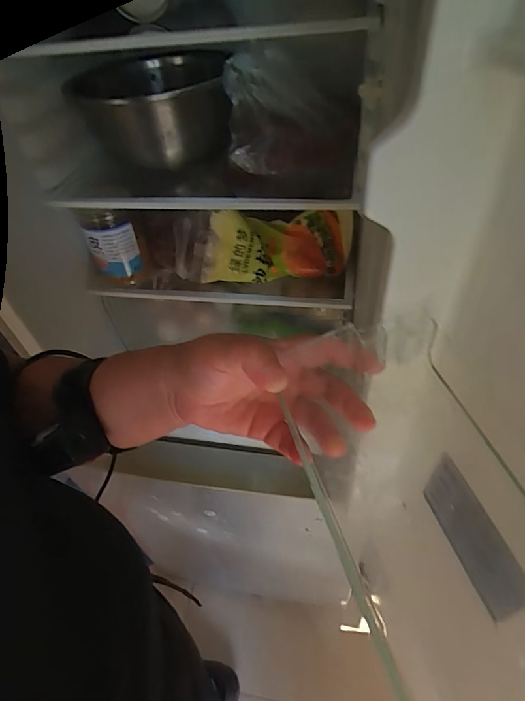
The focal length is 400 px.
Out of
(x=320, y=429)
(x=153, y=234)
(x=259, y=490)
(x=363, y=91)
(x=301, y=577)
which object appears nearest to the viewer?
(x=320, y=429)

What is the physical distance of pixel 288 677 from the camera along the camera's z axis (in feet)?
3.415

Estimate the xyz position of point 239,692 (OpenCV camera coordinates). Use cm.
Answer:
(-5.9, 86.6, 101.7)

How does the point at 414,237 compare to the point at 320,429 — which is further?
the point at 320,429

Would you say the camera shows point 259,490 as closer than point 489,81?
No

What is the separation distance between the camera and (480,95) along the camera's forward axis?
15.6 centimetres

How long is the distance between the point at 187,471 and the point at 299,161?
465 millimetres

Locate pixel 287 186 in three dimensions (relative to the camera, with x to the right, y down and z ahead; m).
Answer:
(0.033, -0.216, 0.529)

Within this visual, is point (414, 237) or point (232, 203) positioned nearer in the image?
point (414, 237)

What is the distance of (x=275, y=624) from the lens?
3.611ft

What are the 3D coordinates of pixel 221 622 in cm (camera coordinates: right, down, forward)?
(-11.1, 74.0, 108.9)

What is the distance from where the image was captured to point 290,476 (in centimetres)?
59.4

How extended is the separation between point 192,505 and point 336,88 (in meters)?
0.629

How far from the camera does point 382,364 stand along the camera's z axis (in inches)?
10.29

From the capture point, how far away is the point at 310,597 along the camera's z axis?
101.8 cm

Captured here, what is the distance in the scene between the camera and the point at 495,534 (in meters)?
0.269

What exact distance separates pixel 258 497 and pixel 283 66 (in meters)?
0.557

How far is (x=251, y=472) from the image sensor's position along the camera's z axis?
1.995ft

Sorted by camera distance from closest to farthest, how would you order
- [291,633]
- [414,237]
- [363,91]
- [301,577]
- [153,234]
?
[414,237]
[363,91]
[153,234]
[301,577]
[291,633]

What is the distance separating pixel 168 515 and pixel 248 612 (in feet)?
1.915

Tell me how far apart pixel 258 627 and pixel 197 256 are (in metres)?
1.030

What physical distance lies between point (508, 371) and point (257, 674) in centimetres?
113.9

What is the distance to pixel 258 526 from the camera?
697mm
